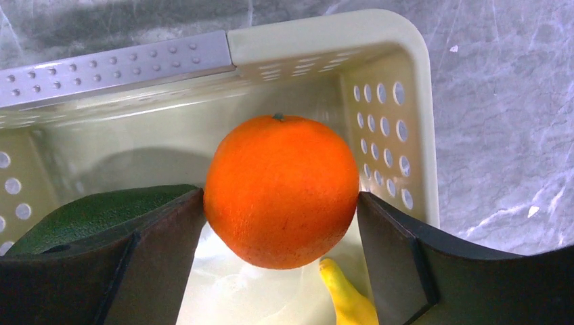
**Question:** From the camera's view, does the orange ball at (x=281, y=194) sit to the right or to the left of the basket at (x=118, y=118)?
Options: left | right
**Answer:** right

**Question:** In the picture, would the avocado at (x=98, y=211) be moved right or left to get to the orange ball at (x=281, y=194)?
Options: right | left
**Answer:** right

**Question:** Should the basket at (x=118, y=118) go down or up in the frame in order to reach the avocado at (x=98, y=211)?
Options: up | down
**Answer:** down

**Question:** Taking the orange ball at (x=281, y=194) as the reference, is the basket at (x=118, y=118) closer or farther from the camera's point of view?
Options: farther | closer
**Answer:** farther

